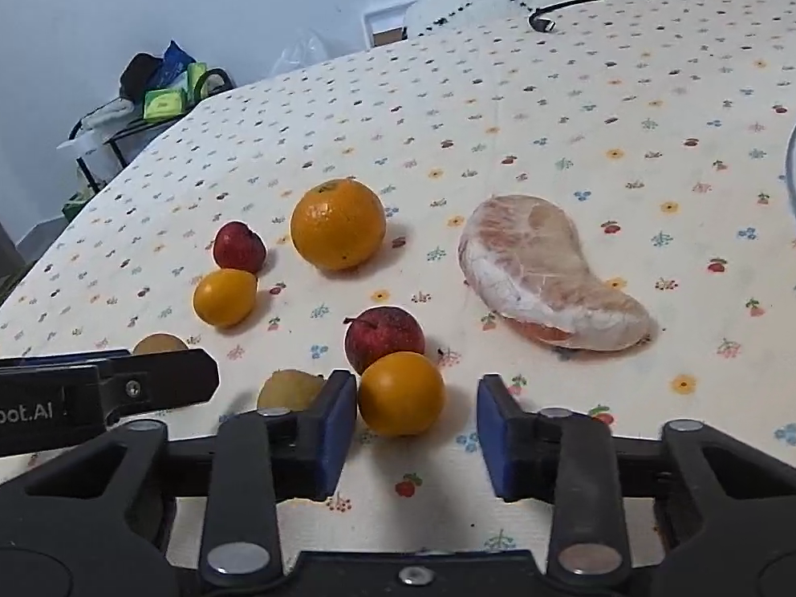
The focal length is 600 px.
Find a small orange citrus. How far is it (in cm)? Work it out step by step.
Position in the image: (339, 218)
Opposite edges: (304, 258), (372, 191)
Apparent span = sqrt((372 - 304)^2 + (258 - 191)^2) = 95 px
Physical span ≈ 3.9 cm
Depth = focal length * physical span / apparent span = 600 * 3.9 / 95 = 24.6 cm
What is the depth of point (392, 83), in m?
0.434
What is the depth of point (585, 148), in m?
0.272
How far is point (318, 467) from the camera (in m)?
0.092
